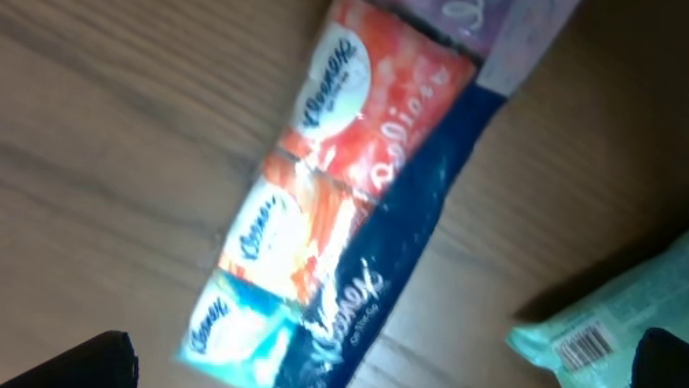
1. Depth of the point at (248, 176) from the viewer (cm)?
21.9 centimetres
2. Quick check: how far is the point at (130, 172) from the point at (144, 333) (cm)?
9.6 centimetres
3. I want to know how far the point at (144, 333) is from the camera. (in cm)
25.2 centimetres
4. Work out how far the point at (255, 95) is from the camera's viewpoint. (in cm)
20.7 centimetres
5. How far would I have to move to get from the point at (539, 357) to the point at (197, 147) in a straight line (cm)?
19.1 centimetres
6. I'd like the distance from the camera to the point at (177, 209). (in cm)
22.8 centimetres
